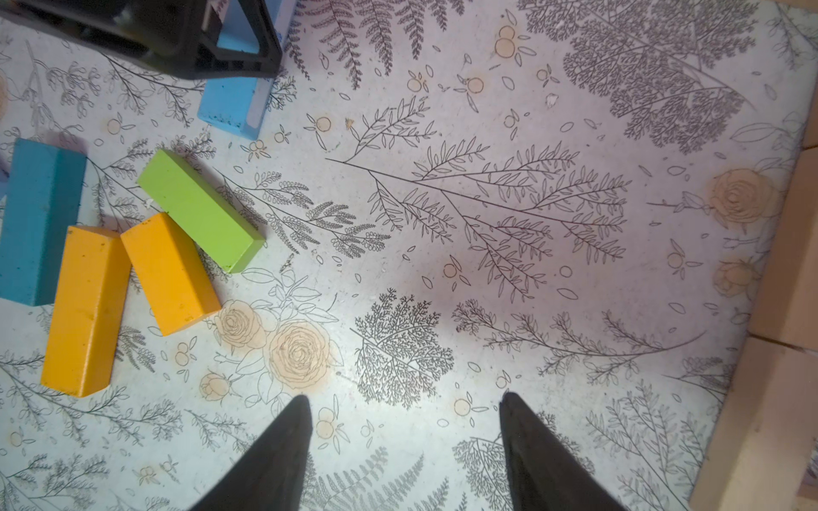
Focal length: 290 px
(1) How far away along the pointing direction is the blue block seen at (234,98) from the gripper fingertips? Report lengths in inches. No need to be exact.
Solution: 4in.
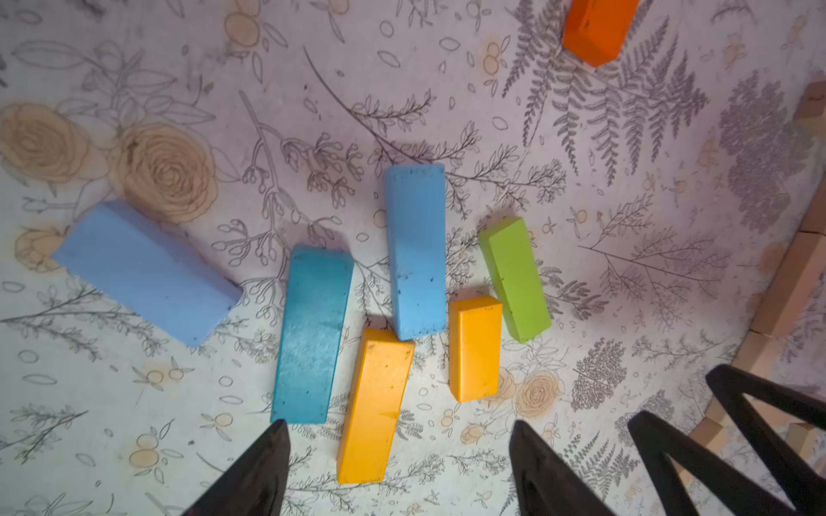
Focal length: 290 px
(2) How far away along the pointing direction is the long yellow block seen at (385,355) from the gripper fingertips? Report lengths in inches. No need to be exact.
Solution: 2in.
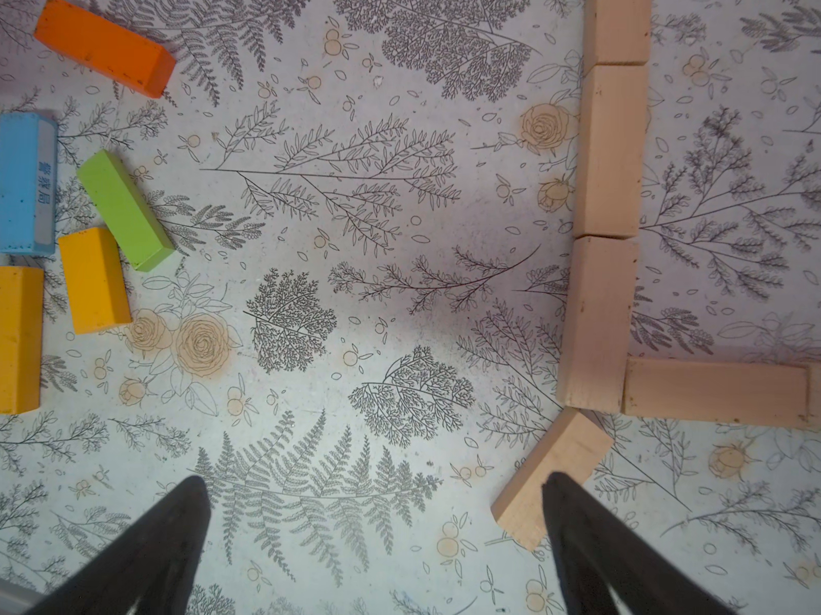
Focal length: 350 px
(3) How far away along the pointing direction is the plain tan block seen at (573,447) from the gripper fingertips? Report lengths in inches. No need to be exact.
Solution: 3in.
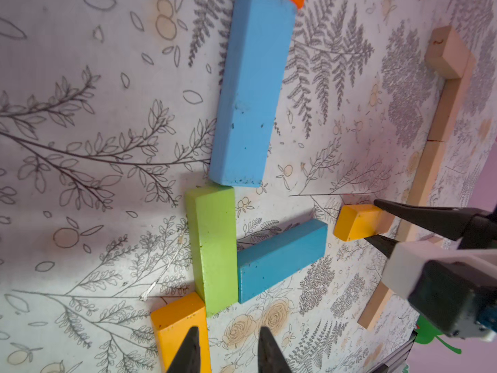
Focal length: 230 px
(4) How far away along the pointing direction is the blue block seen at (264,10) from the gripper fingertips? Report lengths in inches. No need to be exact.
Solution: 3in.
